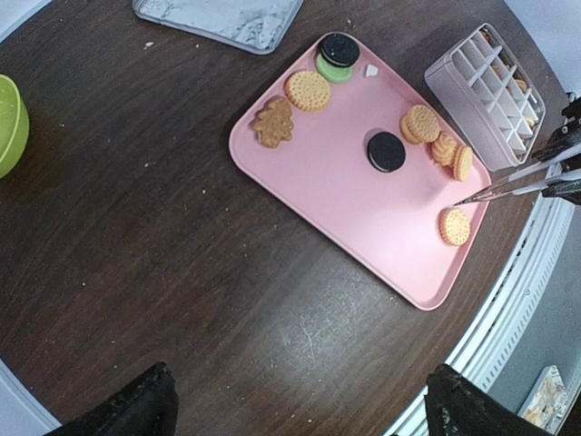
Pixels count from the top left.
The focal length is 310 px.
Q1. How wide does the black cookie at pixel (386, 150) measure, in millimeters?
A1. 45 mm or so.

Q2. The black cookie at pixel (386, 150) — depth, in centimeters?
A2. 32.0 cm.

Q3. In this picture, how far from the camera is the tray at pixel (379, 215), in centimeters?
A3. Its depth is about 32.6 cm.

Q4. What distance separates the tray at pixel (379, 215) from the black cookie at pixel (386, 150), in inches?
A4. 2.9 in or so.

